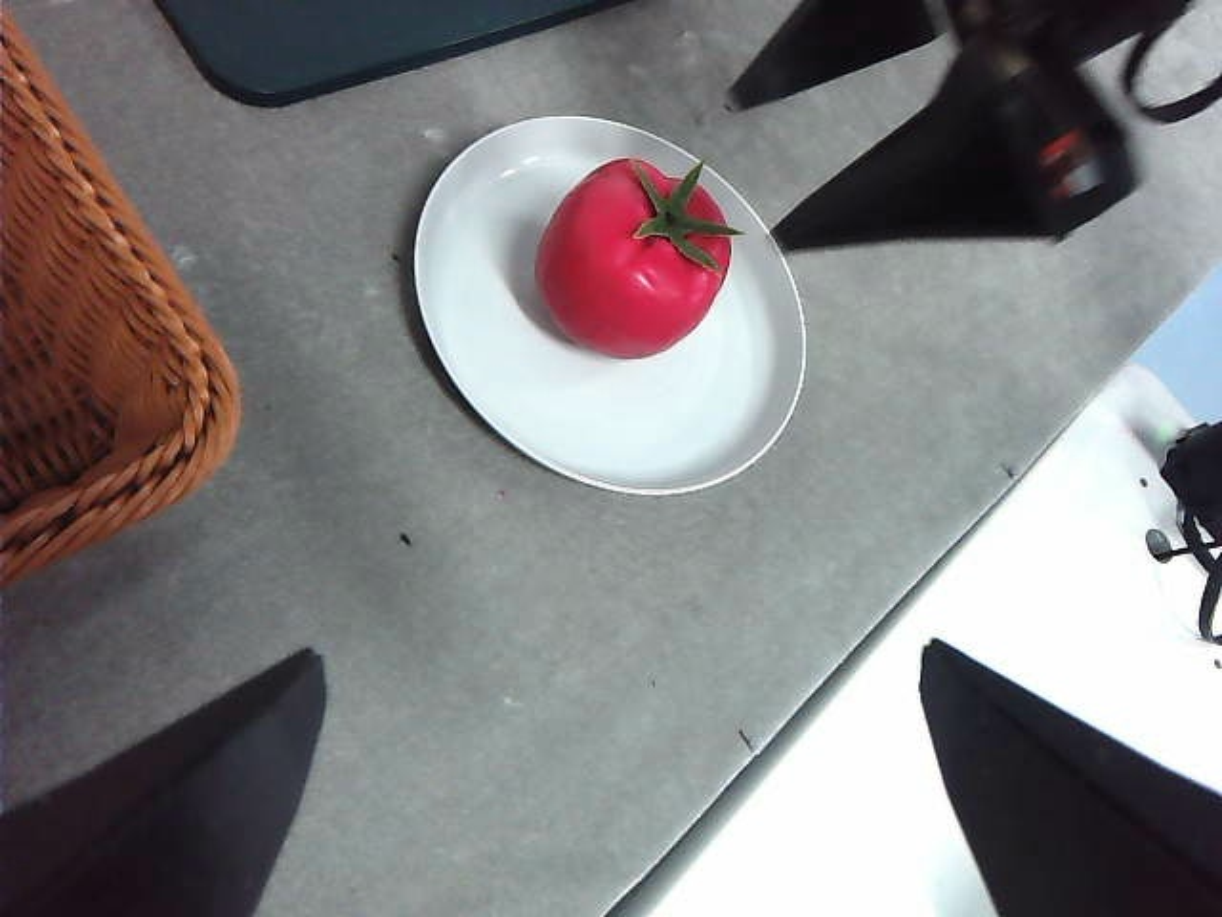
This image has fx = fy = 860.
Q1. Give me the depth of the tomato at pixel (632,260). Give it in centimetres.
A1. It's roughly 34.0cm from the lens.

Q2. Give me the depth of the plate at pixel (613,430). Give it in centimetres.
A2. It's roughly 37.9cm from the lens.

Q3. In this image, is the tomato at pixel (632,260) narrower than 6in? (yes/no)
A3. Yes

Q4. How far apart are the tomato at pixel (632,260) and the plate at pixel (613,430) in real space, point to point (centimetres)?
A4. 7.7cm or so.

